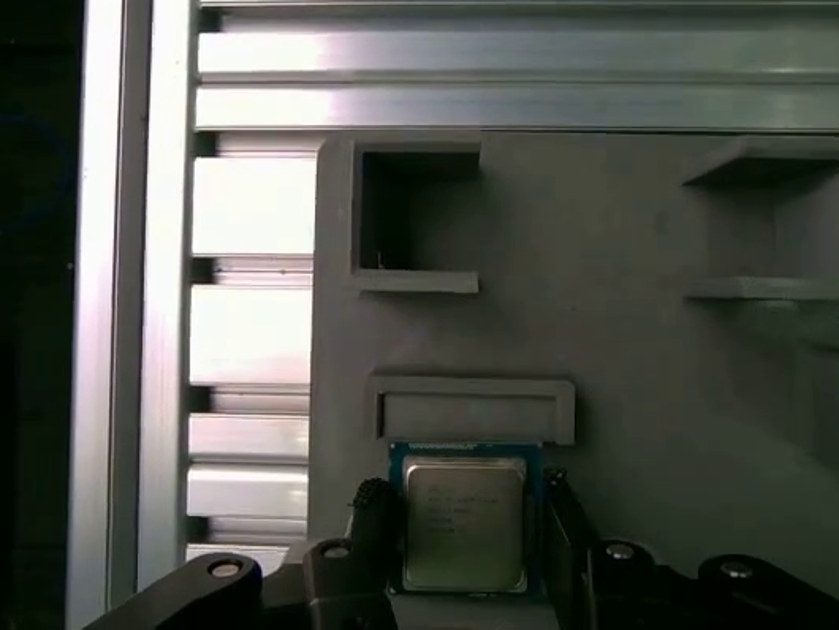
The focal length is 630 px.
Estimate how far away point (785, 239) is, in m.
0.175
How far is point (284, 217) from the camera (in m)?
0.195
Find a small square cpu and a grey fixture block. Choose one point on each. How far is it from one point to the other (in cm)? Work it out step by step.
Small square cpu: pixel (469, 494), depth ≈ 14.5 cm
Grey fixture block: pixel (793, 203), depth ≈ 17.1 cm
Offset across the image ≈ 11.5 cm
Depth offset = 17.1 - 14.5 = 2.6 cm
Straight-line distance = √(offset across the image² + depth offset²) = √(11.5² + 2.6²) = 11.8 cm
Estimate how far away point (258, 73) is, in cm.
19.8
